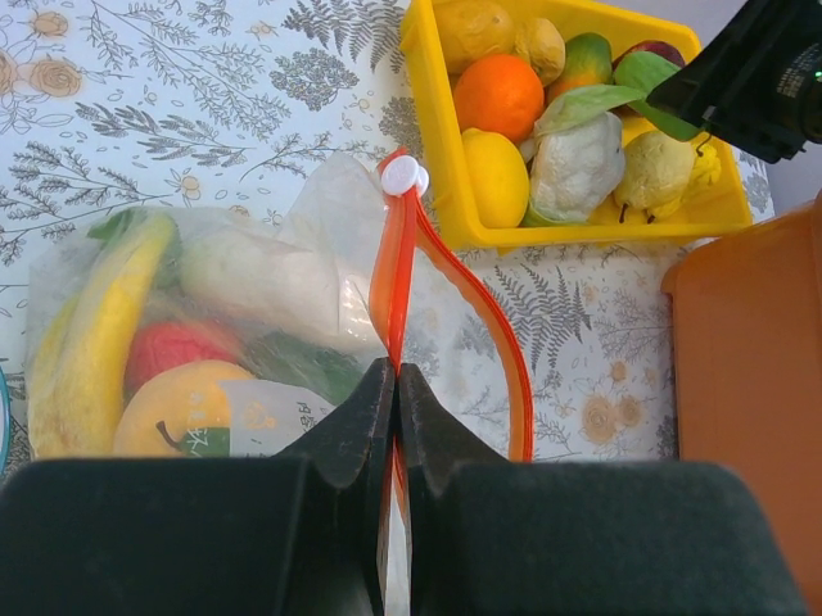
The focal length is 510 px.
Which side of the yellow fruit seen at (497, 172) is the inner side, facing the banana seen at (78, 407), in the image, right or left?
Left.
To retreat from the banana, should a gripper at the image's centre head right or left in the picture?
Right.
